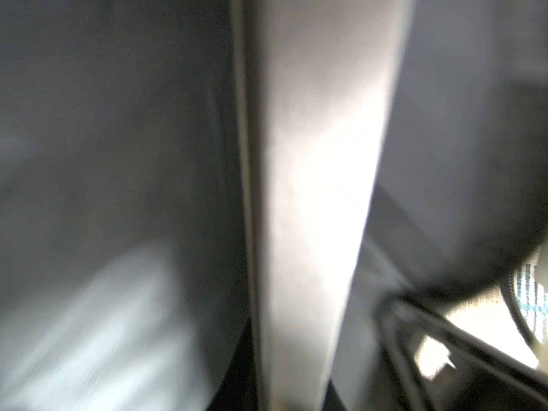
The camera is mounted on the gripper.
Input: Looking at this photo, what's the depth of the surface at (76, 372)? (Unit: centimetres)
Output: 10 cm
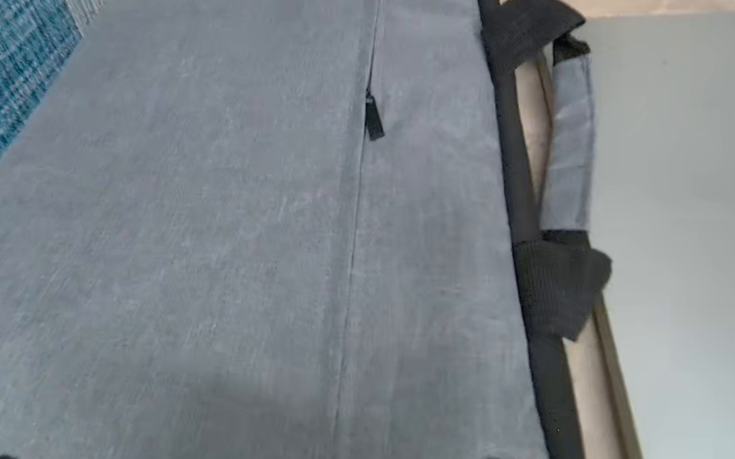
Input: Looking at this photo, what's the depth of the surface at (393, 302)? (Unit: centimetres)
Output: 19 cm
